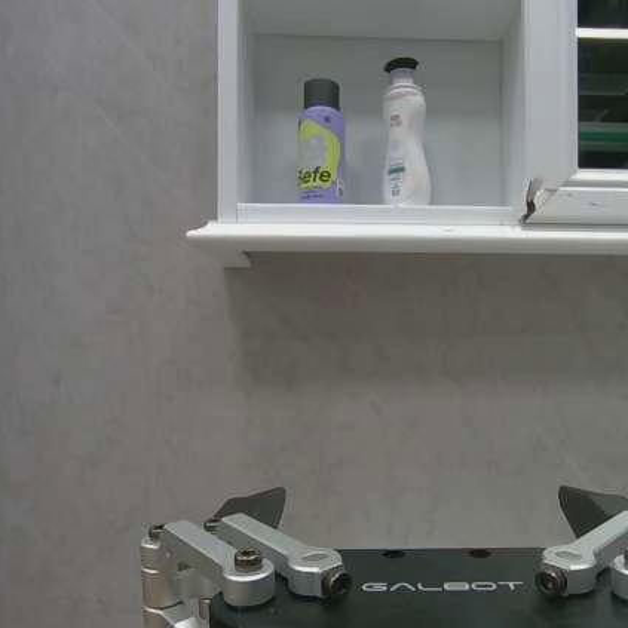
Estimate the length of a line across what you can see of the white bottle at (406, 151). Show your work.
Real span ≈ 13.9 cm
Opposite edges: (406, 58), (406, 205)
Span in pixels = 205 − 58 = 147 px
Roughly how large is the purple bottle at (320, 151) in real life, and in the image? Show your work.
Real span ≈ 11.6 cm
Opposite edges: (320, 202), (322, 79)
Span in pixels = √((322 − 320)² + (202 − 79)²) = 123 px
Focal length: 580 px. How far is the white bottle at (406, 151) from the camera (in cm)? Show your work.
Distance from the camera = focal length × real span ÷ span in pixels = 580 × 13.9 ÷ 147 = 54.8 cm
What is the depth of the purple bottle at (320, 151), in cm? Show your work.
Distance from the camera = focal length × real span ÷ span in pixels = 580 × 11.6 ÷ 123 = 54.7 cm
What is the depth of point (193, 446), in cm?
62.1
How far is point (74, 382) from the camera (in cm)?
61.6
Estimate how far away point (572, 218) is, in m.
0.521
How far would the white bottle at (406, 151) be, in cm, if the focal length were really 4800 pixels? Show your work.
Distance from the camera = focal length × real span ÷ span in pixels = 4800 × 13.9 ÷ 147 = 453.9 cm
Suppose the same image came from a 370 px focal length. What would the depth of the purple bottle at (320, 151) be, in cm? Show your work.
Distance from the camera = focal length × real span ÷ span in pixels = 370 × 11.6 ÷ 123 = 34.9 cm
